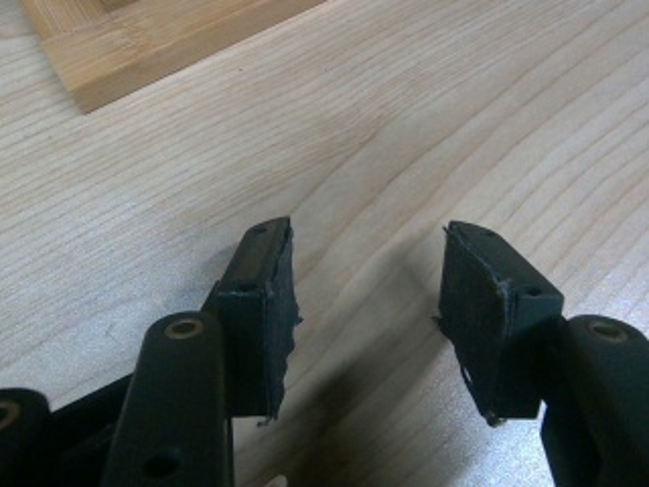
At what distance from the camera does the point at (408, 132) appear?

Roughly 12.9cm.

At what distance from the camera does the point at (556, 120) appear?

Roughly 13.2cm.

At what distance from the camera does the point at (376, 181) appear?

Roughly 12.3cm.

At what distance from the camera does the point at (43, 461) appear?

Roughly 5.7cm.

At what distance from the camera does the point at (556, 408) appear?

Roughly 6.7cm.

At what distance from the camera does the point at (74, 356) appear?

Roughly 10.5cm.

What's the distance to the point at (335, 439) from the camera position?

Roughly 10.0cm.

